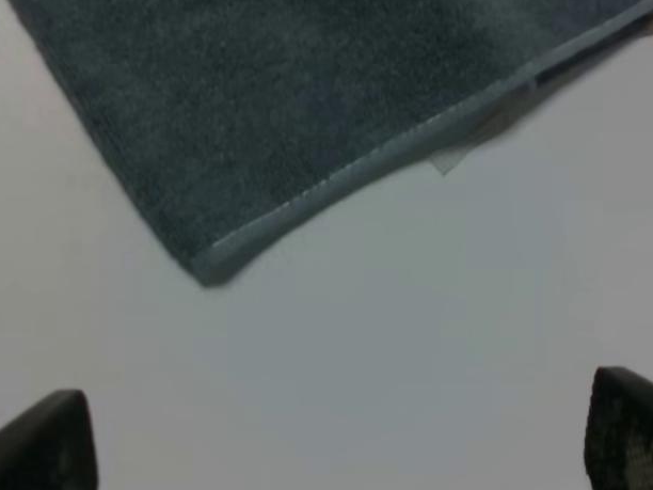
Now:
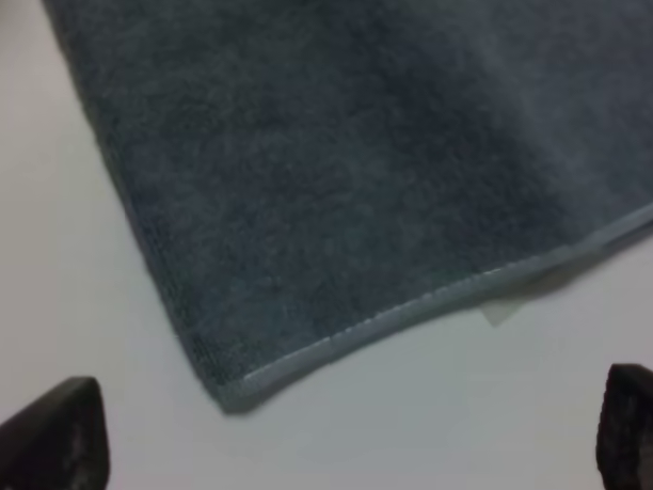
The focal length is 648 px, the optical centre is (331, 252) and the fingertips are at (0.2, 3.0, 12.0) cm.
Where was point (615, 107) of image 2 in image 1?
out of view
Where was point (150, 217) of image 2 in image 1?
[97, 108]
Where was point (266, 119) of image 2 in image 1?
[193, 0]
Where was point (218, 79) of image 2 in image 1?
out of view
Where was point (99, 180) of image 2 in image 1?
[43, 81]
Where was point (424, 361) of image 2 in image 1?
[382, 217]
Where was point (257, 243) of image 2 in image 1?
[205, 123]
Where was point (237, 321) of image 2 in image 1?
[197, 196]
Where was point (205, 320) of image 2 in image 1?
[166, 198]
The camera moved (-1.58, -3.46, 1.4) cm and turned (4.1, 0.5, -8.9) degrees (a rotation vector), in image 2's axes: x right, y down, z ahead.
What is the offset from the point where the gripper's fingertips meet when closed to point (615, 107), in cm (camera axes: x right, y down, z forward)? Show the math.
Same point in image 1: out of view, so can't triangulate
Estimated depth: about 26.5 cm
Right of the camera: about 11.4 cm
Down from the camera: about -5.9 cm
From the fingertips = (right, down, depth) - fingertips = (11.4, -5.9, 26.5) - (0.2, 3.0, 12.0) = (11.2, -8.9, 14.5) cm
Would closing now pinch that exact spot? no
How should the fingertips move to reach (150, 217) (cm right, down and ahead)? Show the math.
Same point in image 1: (97, 108)
Lens distortion: small
Without the rotation = (97, 108) rotated by (-4.1, -0.5, 8.9) degrees = (115, 121)
Parallax in y = 121 - 217 = -96 px
Pixels from centre = 121 - 252 = -131 px
Depth = (focal length * move down - pixels from centre * move ahead) / parallax = (648 * (-3.46) - (-131) * 1.4) / (-96) = (-2242.08 - (-183.4)) / (-96) = -2058.68 / (-96) = 21.4 cm
Right of the camera = (x - centre x) * depth / focal length = (150 - 331) * 21.4 / 648 = -6.0 cm
Down from the camera = (y - centre y) * depth / focal length = (217 - 252) * 21.4 / 648 = -1.2 cm
From the fingertips = (right, down, depth) - fingertips = (-6.0, -1.2, 21.4) - (0.2, 3.0, 12.0) = (-6.2, -4.2, 9.4) cm
Would closing now pinch that exact spot? no
